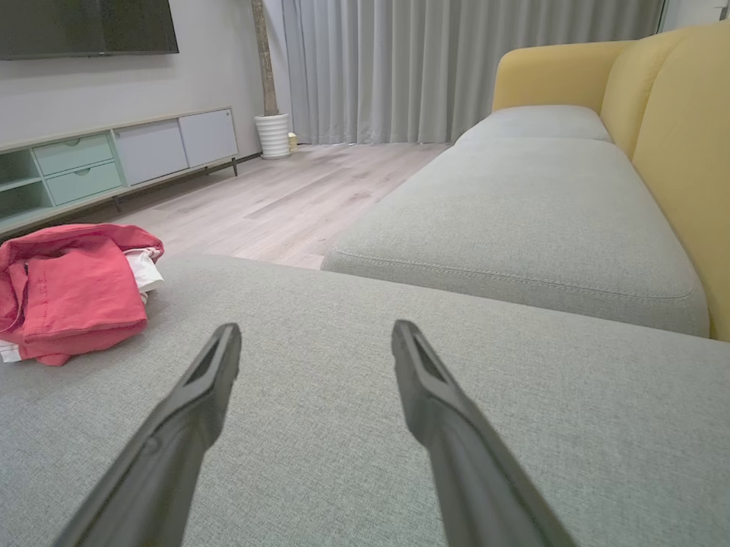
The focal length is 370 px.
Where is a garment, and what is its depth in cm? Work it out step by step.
Pixel: (68, 292)
Edges: (49, 365), (84, 224)
Size in pixels = √((84 − 49)² + (365 − 224)²) = 145 px
True size ≈ 15.4 cm
Distance from the camera = focal length × true size / size in pixels = 370 × 15.4 / 145 = 39.3 cm
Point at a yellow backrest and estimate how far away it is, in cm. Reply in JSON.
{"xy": [722, 167], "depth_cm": 54.4}
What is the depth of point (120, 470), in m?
0.06
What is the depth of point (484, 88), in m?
3.13
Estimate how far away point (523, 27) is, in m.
2.82
